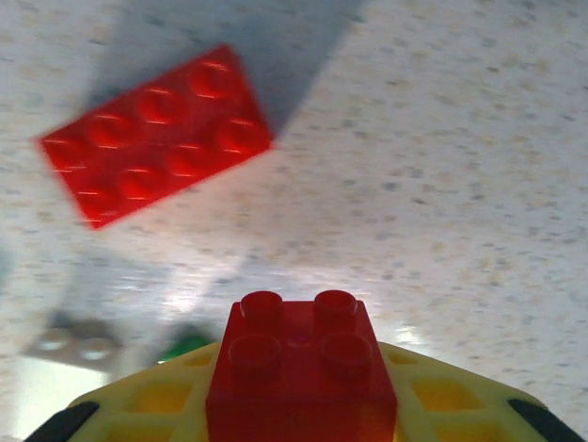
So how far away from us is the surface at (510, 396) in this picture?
Around 0.063 meters.

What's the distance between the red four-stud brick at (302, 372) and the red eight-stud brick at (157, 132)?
Around 0.075 meters.

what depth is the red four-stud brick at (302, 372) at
Around 0.066 meters.

